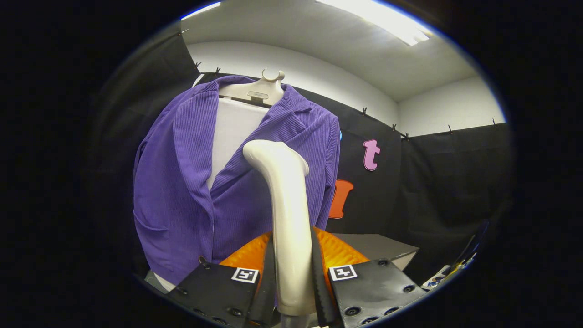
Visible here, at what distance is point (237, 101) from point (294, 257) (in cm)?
32.2

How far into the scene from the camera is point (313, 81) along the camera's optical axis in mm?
1741

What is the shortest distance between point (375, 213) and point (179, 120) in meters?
1.26

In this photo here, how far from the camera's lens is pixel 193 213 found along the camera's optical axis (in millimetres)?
188

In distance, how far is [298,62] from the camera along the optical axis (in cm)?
173.5

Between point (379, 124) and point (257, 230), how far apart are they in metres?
1.40

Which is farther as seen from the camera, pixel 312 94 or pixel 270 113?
pixel 312 94

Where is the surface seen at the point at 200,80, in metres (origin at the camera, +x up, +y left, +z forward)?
(1.000, 0.929, 0.962)

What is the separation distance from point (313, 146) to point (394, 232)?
4.221 feet

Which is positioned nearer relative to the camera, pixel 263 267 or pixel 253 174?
pixel 263 267

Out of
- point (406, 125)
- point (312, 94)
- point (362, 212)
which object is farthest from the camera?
point (406, 125)

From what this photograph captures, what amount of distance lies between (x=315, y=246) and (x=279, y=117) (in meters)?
0.24

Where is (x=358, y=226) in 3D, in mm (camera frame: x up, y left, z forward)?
(-482, -464, 965)

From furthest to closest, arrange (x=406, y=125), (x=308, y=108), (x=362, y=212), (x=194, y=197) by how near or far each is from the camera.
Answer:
1. (x=406, y=125)
2. (x=362, y=212)
3. (x=308, y=108)
4. (x=194, y=197)

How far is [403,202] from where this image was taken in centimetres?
103.6

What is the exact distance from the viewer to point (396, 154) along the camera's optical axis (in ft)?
3.73

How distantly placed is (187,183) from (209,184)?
4.1 centimetres

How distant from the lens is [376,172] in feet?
3.47

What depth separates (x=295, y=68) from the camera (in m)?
1.71

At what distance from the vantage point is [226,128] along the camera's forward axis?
244mm

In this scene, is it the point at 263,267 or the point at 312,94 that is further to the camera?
the point at 312,94

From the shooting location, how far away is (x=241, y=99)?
282 mm

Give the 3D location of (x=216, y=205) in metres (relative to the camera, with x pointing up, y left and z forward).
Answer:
(-0.062, 0.122, 0.201)
